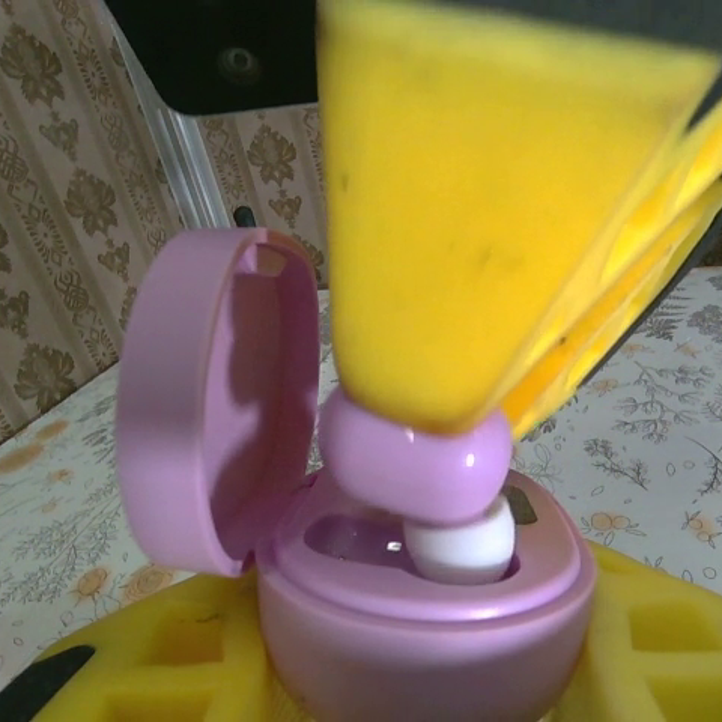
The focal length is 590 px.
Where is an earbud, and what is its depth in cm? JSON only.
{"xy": [471, 552], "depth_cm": 5.9}
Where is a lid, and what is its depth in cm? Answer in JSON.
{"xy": [205, 525], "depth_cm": 5.3}
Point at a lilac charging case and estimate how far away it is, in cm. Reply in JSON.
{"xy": [372, 640], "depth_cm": 5.2}
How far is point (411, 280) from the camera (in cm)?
5.2
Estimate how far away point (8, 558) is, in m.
0.375
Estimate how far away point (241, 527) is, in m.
0.071
